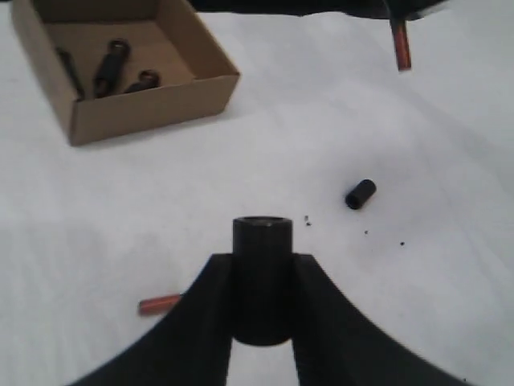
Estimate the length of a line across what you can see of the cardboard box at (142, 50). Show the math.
True span ≈ 15.3 cm
Edge pixels: (37, 74), (211, 35)
Span in pixels = √((211 - 37)² + (74 - 35)²) = 178 px
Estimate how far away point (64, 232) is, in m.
0.266
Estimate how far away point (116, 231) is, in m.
0.279
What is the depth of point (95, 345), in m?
0.233
